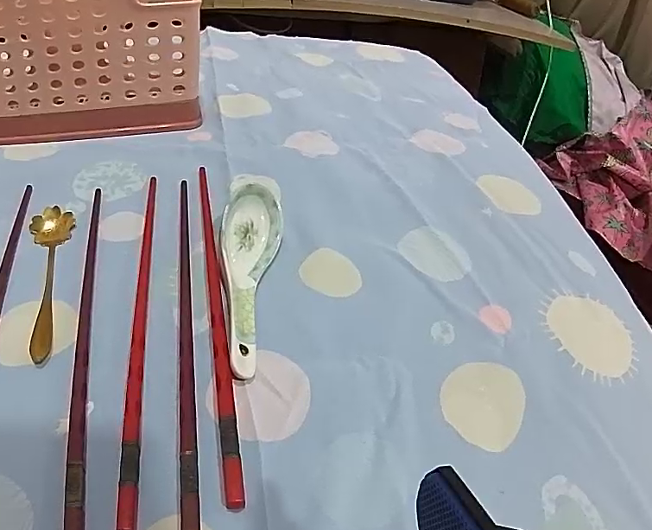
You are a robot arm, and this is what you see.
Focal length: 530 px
**Question:** Find the depth of point <57, 126>. (in centimeters)
**Answer:** Point <57, 126> sits about 37.8 centimetres away.

**Question:** Which object lies further away from the lens, the gold flower spoon located at <49, 284> or the pink perforated utensil holder located at <85, 47>?
**Answer:** That would be the pink perforated utensil holder.

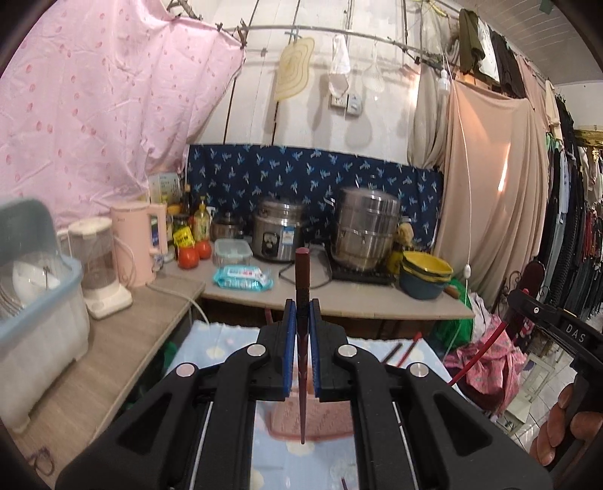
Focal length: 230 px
**Question:** Find the depth of the spotted tablecloth located at <211, 347>. (in centimeters)
**Answer:** The spotted tablecloth located at <211, 347> sits about 48.4 centimetres away.

**Question:** Which object lies further away from the lens, point <277, 192> or the pink basket located at <328, 419>?
**Answer:** That would be point <277, 192>.

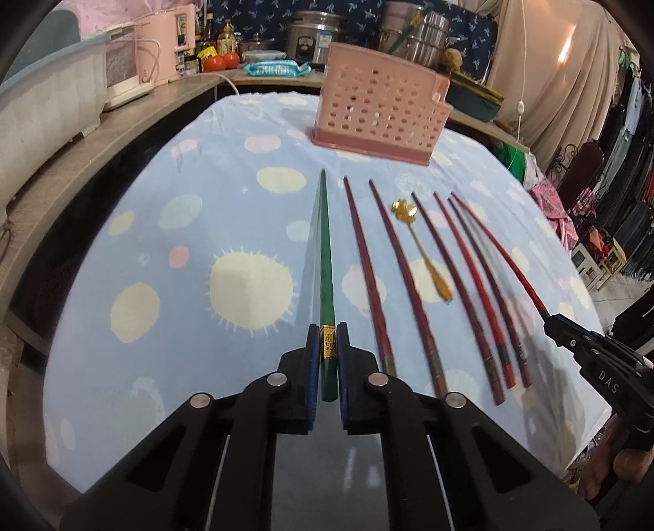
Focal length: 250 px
**Question:** Find the depth of the pink perforated utensil holder located at <379, 110>. (in centimeters)
**Answer:** The pink perforated utensil holder located at <379, 110> sits about 27.7 centimetres away.

**Question:** Which object lies further away from the lens, point <199, 352> or the table located at <135, 261>?
**Answer:** That would be the table located at <135, 261>.

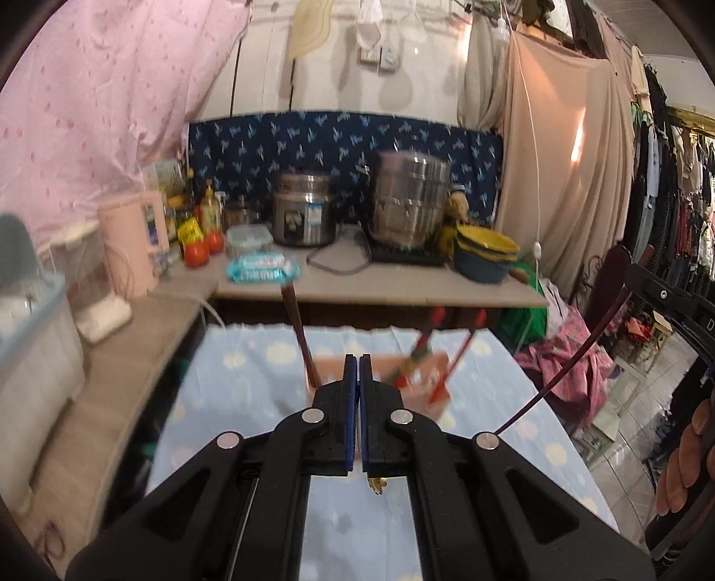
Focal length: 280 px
**Question:** Find the depth of point <451, 334>. (in centimeters)
**Answer:** Point <451, 334> sits about 64.3 centimetres away.

**Question:** Which object lies further away from the lens, point <216, 187> or the pink basket located at <420, 380>?
**Answer:** That would be point <216, 187>.

